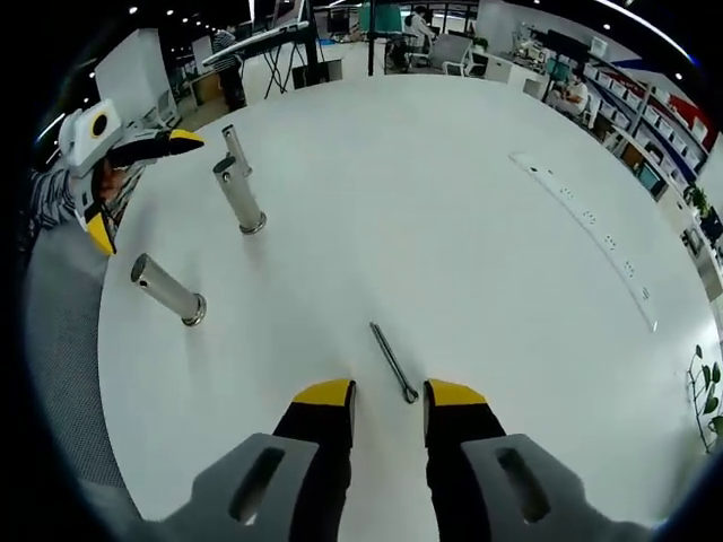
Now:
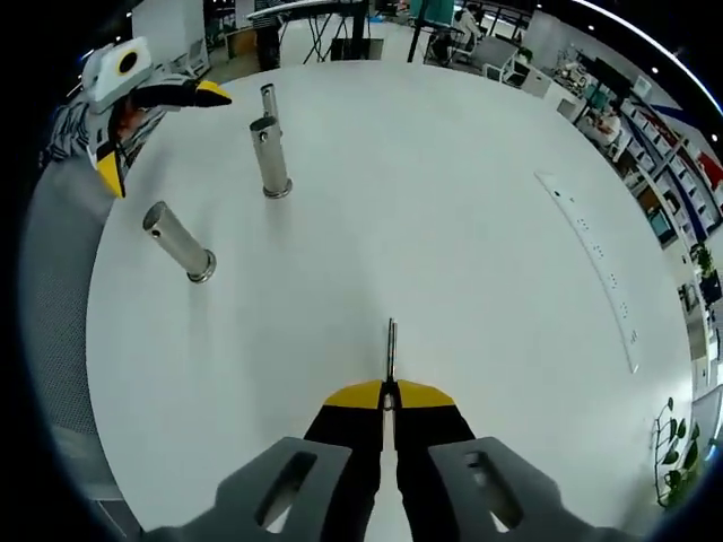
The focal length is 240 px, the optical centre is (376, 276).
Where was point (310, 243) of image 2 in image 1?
[291, 270]
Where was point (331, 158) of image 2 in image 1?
[302, 184]
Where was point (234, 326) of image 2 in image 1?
[231, 362]
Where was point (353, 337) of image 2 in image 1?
[345, 355]
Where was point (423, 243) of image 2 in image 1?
[403, 249]
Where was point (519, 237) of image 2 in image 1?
[504, 223]
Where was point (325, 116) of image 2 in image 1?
[293, 145]
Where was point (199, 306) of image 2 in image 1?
[197, 347]
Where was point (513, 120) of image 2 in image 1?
[480, 109]
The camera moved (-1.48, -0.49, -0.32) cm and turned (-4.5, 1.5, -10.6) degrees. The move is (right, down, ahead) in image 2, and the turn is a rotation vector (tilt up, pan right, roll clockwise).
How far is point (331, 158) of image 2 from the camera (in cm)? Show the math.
In image 1: (302, 184)
Lens distortion: too large to triangulate
Depth by eye ≈ 20.5 cm
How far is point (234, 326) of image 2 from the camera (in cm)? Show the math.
In image 1: (231, 362)
Lens distortion: too large to triangulate
Depth by eye ≈ 13.2 cm
